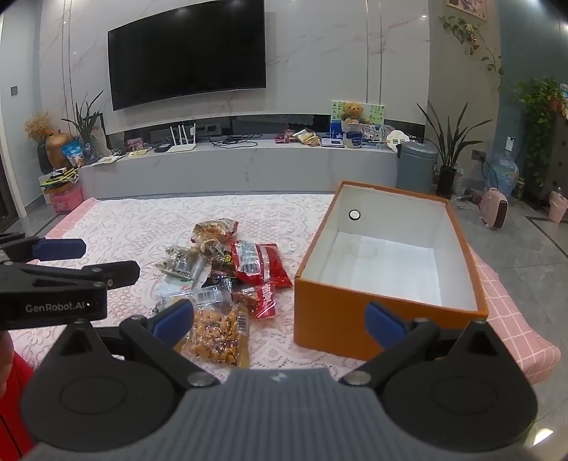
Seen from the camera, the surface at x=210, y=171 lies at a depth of 168 cm.
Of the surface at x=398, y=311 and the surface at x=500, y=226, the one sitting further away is the surface at x=500, y=226.
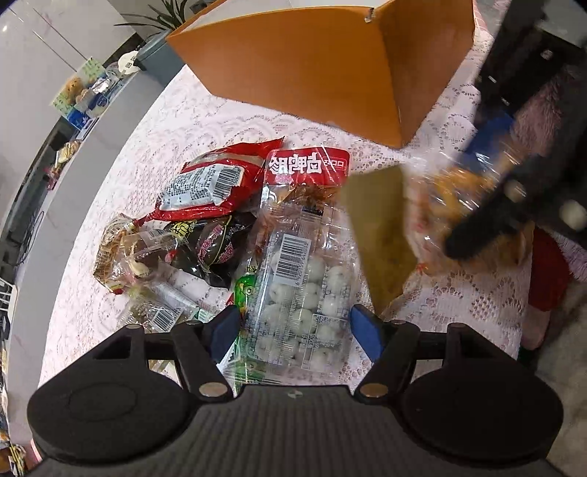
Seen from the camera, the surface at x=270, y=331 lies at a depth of 14 cm.
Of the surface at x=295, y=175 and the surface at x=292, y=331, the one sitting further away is the surface at x=295, y=175.
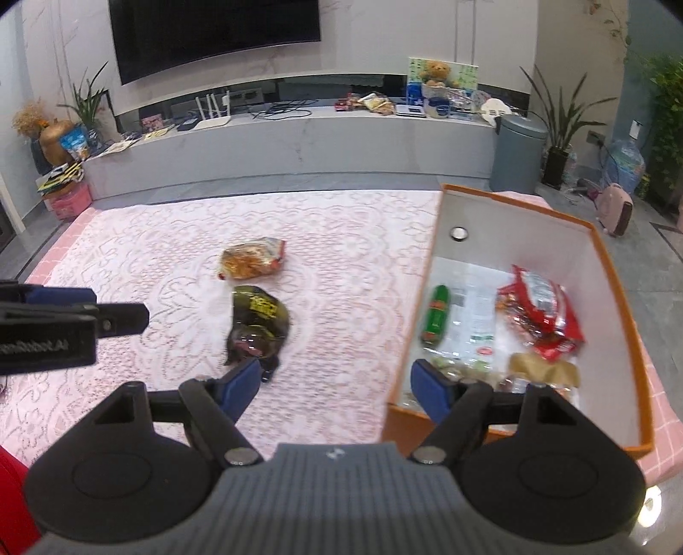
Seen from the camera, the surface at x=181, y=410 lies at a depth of 8 cm.
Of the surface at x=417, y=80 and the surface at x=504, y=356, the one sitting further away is the surface at x=417, y=80.
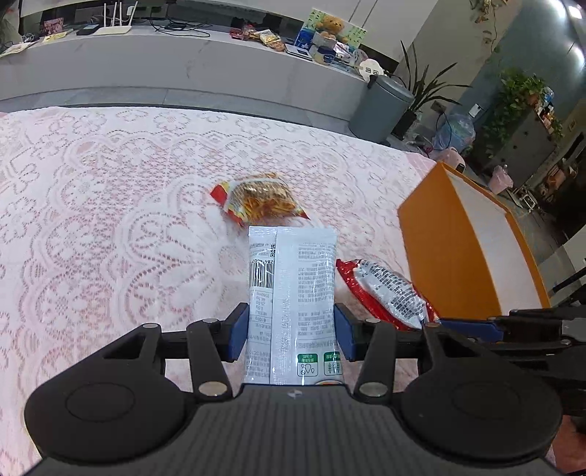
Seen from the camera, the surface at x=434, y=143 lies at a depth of 202 cm.
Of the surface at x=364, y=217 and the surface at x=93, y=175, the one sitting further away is the surface at x=364, y=217.
